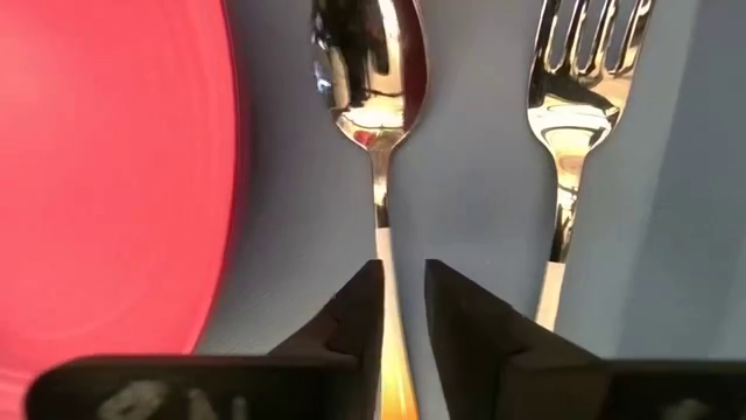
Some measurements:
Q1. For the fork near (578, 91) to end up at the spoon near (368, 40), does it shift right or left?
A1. left

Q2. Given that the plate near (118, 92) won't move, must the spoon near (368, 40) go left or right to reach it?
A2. left

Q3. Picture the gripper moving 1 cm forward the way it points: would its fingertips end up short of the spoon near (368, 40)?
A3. Yes

